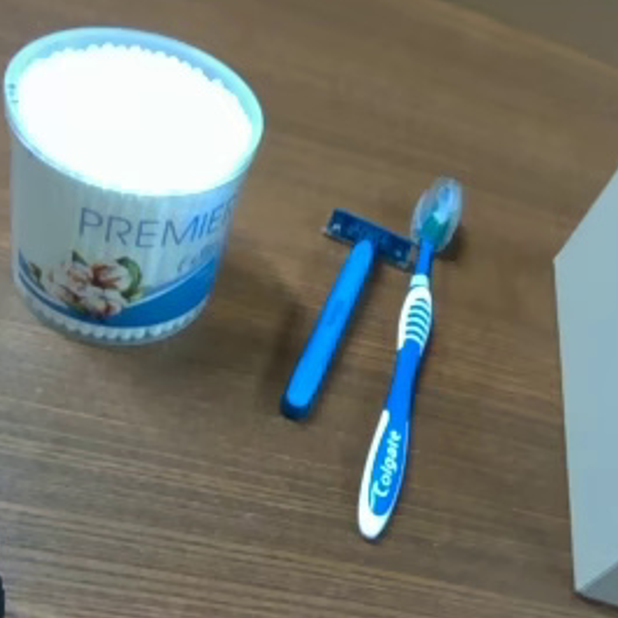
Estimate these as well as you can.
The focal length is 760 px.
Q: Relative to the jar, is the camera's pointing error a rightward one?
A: Yes.
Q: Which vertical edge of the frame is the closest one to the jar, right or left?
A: Left.
